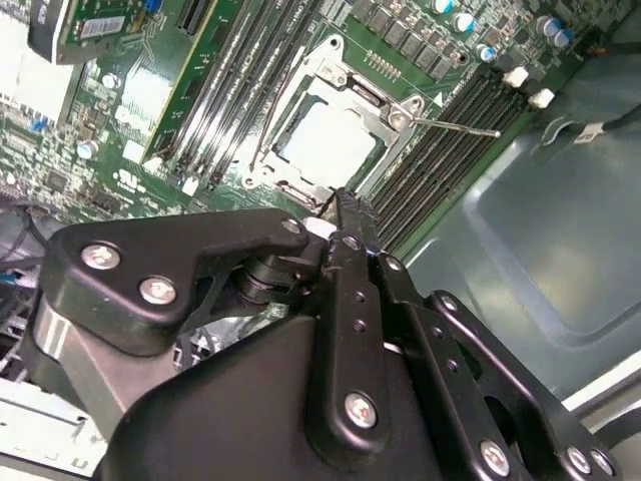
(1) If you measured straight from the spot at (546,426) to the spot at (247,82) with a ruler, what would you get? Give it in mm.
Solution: Roughly 201 mm
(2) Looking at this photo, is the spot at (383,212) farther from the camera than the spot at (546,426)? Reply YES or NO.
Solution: YES
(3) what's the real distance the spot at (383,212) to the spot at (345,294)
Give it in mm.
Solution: Roughly 175 mm
